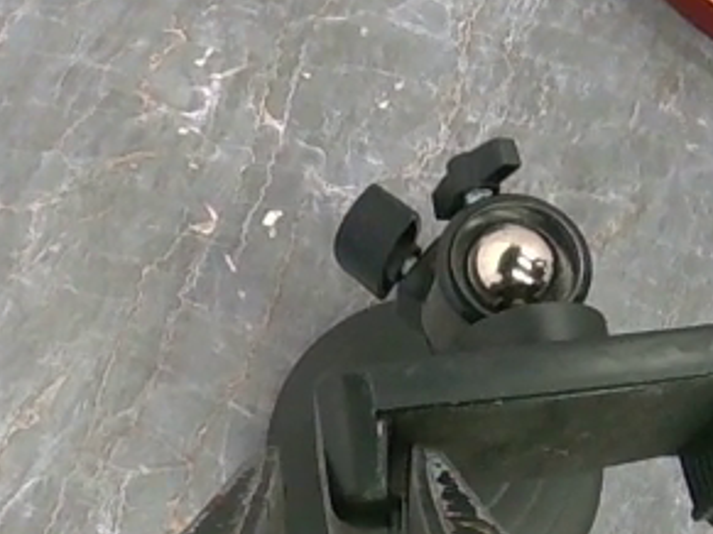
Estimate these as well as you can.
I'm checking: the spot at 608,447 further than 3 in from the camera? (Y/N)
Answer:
Y
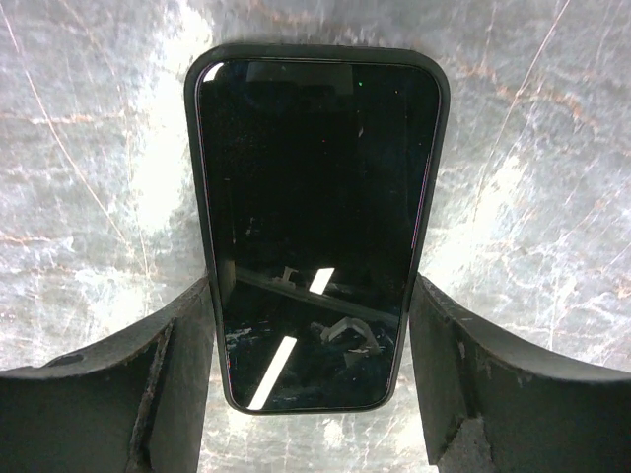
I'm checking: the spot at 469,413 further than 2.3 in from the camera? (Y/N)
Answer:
Y
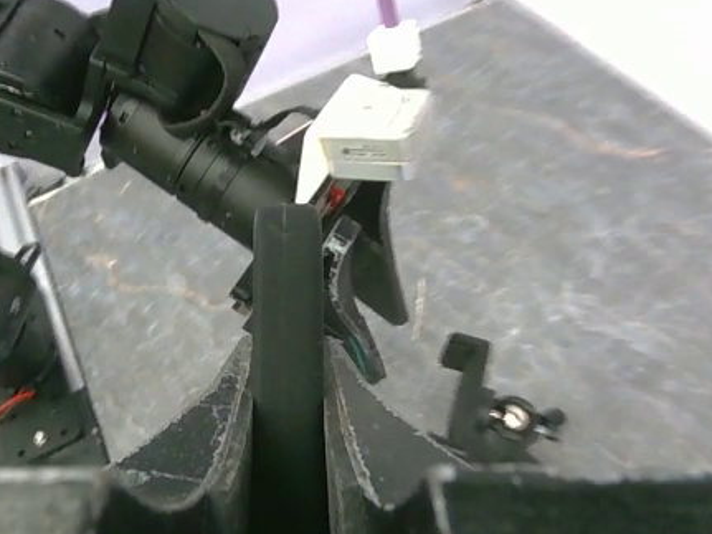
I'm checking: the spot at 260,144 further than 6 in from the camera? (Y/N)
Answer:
Y
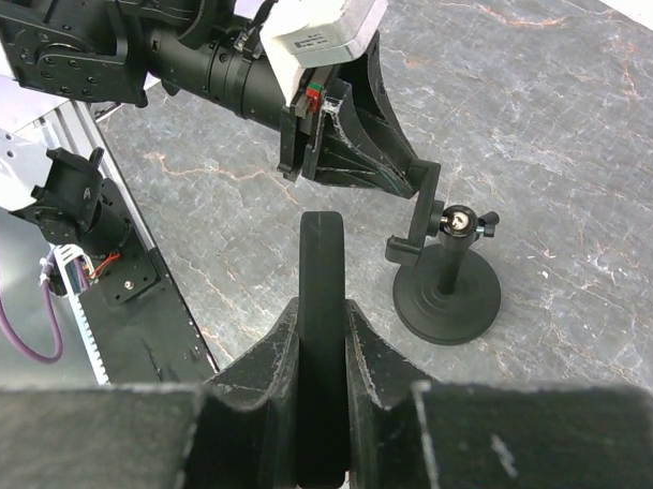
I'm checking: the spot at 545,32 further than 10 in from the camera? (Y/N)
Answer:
Y
